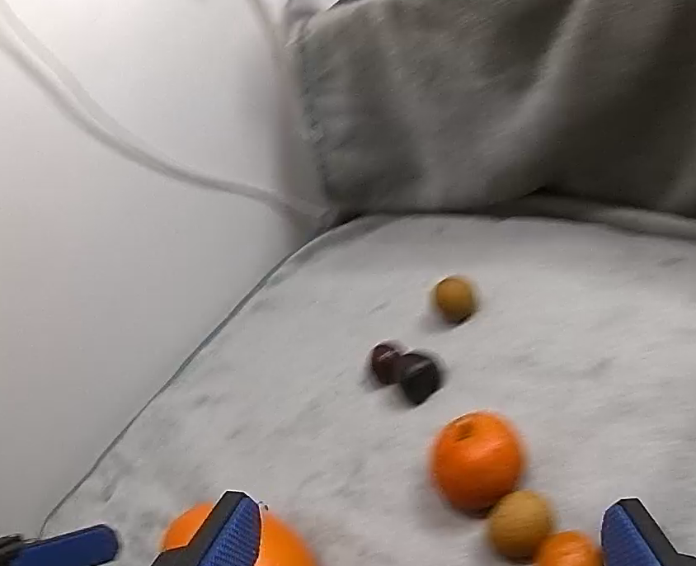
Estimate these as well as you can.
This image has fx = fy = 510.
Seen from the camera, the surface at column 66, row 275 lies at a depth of 35.7 cm.
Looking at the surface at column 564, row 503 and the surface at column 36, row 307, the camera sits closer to the surface at column 564, row 503.
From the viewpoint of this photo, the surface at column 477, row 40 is 29.6 cm away.
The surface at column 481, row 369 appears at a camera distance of 26.0 cm.
